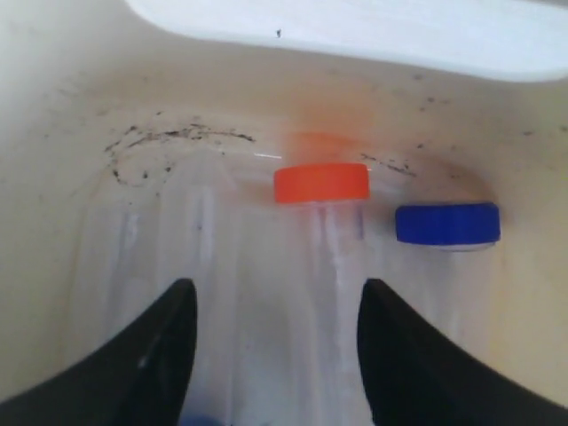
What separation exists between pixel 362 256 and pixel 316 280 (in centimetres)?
2.0

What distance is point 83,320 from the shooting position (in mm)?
169

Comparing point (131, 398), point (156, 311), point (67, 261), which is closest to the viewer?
point (131, 398)

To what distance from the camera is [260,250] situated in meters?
0.173

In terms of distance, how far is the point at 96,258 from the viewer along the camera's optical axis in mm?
170

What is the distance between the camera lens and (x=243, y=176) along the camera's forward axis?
172 millimetres

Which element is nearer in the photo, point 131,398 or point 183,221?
point 131,398

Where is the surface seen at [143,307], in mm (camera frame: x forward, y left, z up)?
(170, 54, -44)

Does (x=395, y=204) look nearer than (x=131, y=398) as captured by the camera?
No

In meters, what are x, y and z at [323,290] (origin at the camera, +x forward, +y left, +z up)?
(0.173, -0.016, -0.038)

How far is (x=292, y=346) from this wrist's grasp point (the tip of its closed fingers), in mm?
59

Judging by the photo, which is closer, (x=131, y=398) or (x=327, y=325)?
(x=131, y=398)

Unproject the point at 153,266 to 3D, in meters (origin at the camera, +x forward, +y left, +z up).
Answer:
(0.171, 0.050, -0.028)

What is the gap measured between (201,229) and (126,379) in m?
0.103

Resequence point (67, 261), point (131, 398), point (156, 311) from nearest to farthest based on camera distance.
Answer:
point (131, 398) → point (156, 311) → point (67, 261)

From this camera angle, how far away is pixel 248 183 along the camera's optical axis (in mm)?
173

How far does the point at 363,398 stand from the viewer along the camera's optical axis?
0.172 metres

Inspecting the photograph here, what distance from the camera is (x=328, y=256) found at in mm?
173

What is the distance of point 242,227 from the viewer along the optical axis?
0.566 ft

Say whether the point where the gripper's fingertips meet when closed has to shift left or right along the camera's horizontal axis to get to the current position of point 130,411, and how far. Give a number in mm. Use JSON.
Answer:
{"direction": "left", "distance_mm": 22}

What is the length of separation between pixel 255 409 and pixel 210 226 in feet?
0.239

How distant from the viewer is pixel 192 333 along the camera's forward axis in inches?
4.21

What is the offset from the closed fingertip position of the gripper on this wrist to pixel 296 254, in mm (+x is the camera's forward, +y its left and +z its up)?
(53, -6, 8)

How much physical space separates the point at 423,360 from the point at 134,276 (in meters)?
0.124

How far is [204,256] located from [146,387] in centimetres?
9.8

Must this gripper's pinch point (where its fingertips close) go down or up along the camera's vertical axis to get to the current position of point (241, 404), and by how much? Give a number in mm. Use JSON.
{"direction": "down", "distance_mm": 49}
